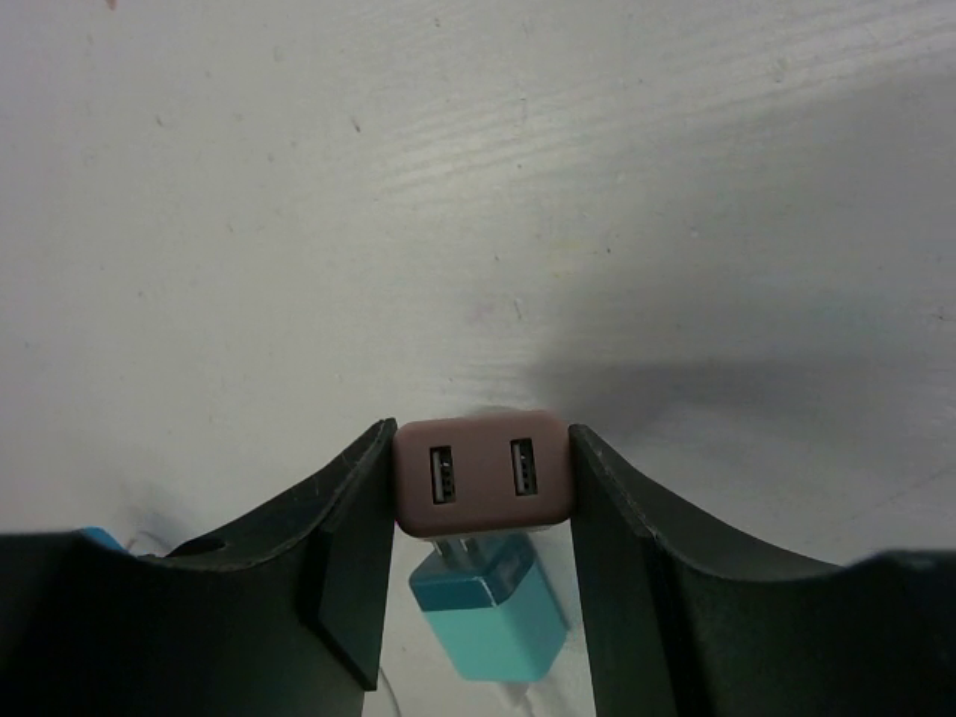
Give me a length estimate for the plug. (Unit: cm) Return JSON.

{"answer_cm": 3.9}

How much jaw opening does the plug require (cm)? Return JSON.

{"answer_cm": 2.6}

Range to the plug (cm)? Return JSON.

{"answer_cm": 12.9}

